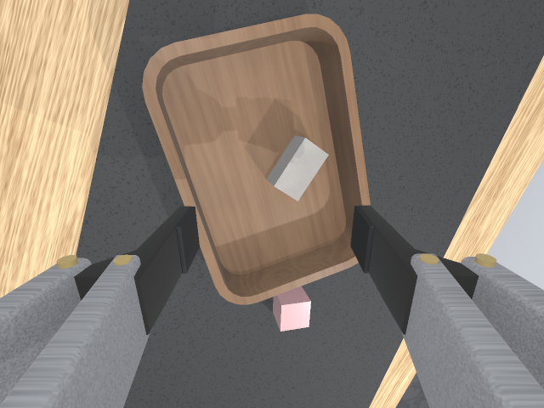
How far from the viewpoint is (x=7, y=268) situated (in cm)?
22.1

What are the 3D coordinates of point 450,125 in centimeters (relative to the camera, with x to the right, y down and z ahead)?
(17.6, -7.8, 28.1)

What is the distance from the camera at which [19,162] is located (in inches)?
7.99

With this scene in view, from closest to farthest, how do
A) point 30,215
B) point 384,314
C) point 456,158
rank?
point 30,215 → point 456,158 → point 384,314

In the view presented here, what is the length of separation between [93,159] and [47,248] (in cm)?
8.1

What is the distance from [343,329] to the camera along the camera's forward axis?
32.3 cm

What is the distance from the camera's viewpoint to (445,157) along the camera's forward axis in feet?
0.954

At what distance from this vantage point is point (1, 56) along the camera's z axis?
0.184 m

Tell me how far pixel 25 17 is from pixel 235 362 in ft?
1.088

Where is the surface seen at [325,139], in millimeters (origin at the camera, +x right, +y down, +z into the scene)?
(48, -57, 250)

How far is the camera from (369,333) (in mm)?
335

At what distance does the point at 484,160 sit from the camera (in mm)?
304

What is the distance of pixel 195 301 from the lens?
267 mm

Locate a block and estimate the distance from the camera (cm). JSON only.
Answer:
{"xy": [297, 167], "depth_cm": 22.3}

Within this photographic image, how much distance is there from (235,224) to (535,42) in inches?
13.48

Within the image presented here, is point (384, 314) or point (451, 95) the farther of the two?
point (384, 314)

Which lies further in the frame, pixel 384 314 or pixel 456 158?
pixel 384 314

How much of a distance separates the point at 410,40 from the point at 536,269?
46.0 centimetres

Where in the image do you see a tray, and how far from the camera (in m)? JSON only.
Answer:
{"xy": [244, 137], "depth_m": 0.232}
